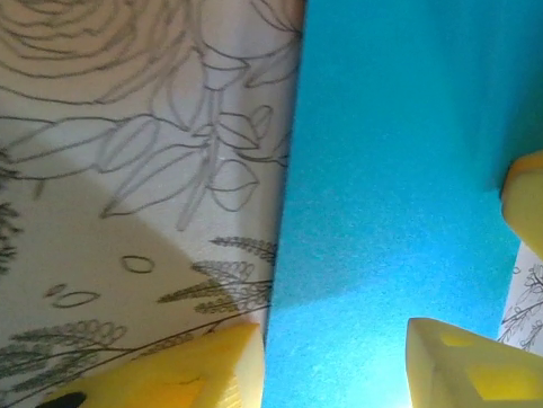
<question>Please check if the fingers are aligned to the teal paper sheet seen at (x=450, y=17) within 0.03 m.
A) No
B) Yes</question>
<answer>A) No</answer>
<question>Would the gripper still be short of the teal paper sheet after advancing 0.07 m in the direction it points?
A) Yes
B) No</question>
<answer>B) No</answer>
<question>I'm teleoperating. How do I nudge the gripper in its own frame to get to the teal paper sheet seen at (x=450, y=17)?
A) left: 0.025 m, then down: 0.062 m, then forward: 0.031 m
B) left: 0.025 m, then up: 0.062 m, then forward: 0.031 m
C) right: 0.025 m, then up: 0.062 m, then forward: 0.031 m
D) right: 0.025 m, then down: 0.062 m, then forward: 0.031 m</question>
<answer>C) right: 0.025 m, then up: 0.062 m, then forward: 0.031 m</answer>
